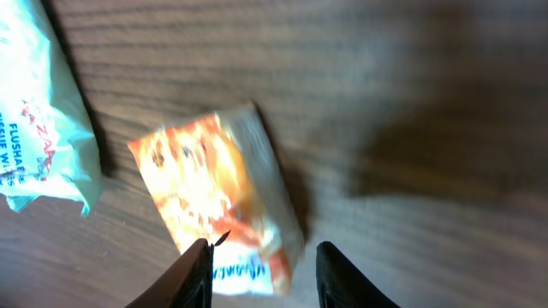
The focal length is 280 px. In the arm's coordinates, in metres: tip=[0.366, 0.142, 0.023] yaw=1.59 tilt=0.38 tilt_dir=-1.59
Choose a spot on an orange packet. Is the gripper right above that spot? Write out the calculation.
Orange packet: at (206, 159)
Spot straight below the gripper: (287, 225)
Offset right in the image ≈ -0.029 m
Offset up in the image ≈ 0.027 m
Image right, in the arm's axes = (cos(yaw), sin(yaw)) = (cos(1.59), sin(1.59)) = (-0.019, 1.000)
Image up, in the arm's axes = (-sin(yaw), cos(yaw)) = (-1.000, -0.019)
Move = offset right × image right + offset up × image up = -0.029 × (-0.019, 1.000) + 0.027 × (-1.000, -0.019) = (-0.026, -0.030) m
Goal = tip + move = (0.366, 0.142) + (-0.026, -0.030) = (0.340, 0.112) m
Distance to move = √((-0.026)² + (-0.030)²) = 0.040 m
Lined up (within 0.02 m)? 0.040 ≥ 0.02, so no
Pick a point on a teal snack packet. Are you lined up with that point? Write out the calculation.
Teal snack packet: at (50, 168)
Spot straight below the gripper: (287, 225)
Offset right in the image ≈ -0.122 m
Offset up in the image ≈ 0.007 m
Image right, in the arm's axes = (cos(yaw), sin(yaw)) = (cos(1.59), sin(1.59)) = (-0.019, 1.000)
Image up, in the arm's axes = (-sin(yaw), cos(yaw)) = (-1.000, -0.019)
Move = offset right × image right + offset up × image up = -0.122 × (-0.019, 1.000) + 0.007 × (-1.000, -0.019) = (-0.005, -0.122) m
Goal = tip + move = (0.366, 0.142) + (-0.005, -0.122) = (0.361, 0.020) m
Distance to move = √((-0.005)² + (-0.122)²) = 0.122 m
Lined up (within 0.02 m)? 0.122 ≥ 0.02, so no
